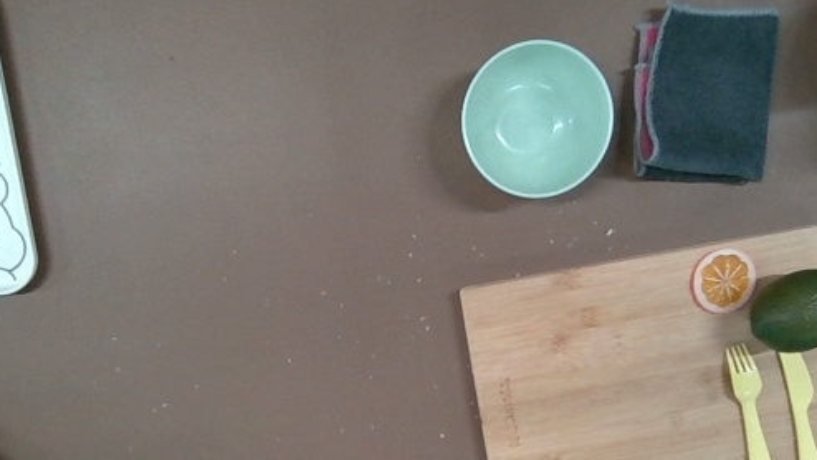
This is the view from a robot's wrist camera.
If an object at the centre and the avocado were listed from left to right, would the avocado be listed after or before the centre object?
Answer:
after
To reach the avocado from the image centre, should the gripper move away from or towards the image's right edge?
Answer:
towards
